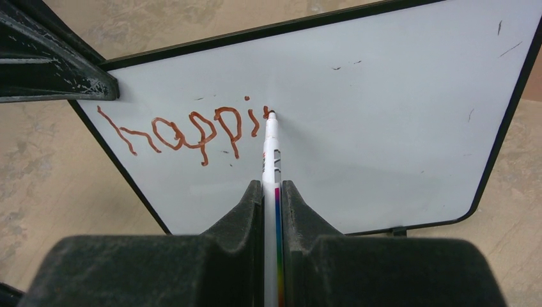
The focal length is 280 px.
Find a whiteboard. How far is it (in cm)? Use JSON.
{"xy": [387, 86], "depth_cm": 18.3}
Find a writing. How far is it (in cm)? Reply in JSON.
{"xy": [179, 142], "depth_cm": 21.2}
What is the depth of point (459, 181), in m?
0.238
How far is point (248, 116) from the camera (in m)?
0.198
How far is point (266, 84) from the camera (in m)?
0.182
